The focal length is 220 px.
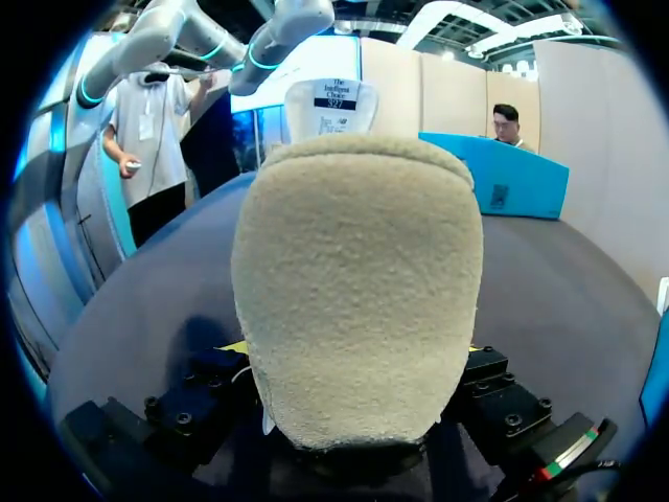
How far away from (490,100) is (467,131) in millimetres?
542

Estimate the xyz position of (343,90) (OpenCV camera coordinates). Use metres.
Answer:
(-0.005, -0.130, 0.136)

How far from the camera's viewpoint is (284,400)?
5.4 cm

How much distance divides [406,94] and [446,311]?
7.449 feet

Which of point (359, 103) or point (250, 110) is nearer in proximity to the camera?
point (359, 103)

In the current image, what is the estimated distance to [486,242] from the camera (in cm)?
26.0

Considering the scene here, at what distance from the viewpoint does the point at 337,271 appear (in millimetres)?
47

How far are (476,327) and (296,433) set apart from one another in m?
0.145

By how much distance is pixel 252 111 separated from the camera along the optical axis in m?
1.492

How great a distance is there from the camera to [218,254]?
0.242m

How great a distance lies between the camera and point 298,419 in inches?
2.11

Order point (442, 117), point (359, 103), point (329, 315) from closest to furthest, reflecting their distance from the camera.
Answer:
point (329, 315) < point (359, 103) < point (442, 117)

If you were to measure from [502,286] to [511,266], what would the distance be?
0.171 feet

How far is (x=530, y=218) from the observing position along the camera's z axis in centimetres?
35.6

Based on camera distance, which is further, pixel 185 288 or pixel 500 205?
pixel 500 205

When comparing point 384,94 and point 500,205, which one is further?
point 384,94

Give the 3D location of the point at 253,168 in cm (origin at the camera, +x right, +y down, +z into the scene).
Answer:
(-92.5, -85.2, 186.3)

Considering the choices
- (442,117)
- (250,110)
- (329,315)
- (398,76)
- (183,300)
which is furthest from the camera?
(442,117)

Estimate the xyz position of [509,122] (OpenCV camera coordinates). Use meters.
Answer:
(1.076, -0.902, 0.973)

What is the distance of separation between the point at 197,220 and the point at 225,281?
26.1cm

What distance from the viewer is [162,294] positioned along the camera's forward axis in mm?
172

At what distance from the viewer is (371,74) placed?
4.701ft

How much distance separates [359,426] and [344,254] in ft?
0.168
